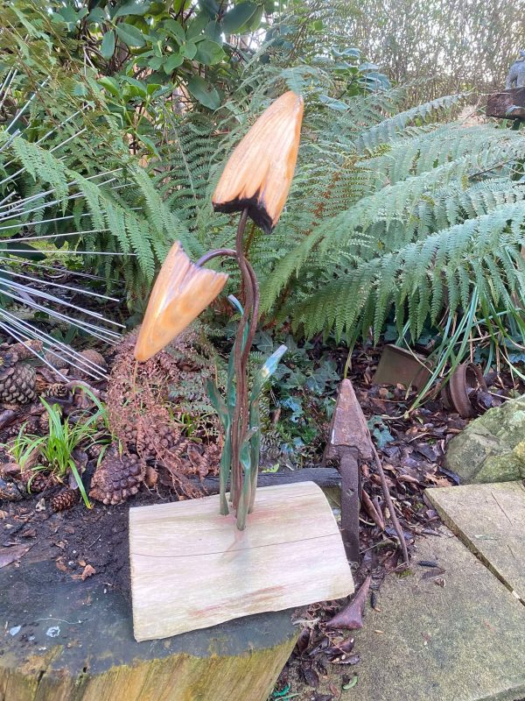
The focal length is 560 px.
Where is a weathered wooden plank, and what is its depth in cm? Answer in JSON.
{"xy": [233, 559], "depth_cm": 64.0}
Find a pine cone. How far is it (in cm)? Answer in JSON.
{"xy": [117, 477], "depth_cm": 78.8}
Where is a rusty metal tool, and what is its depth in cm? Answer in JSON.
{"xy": [348, 460], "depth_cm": 79.9}
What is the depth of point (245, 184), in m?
0.469
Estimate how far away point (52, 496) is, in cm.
77.7
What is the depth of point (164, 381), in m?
0.940
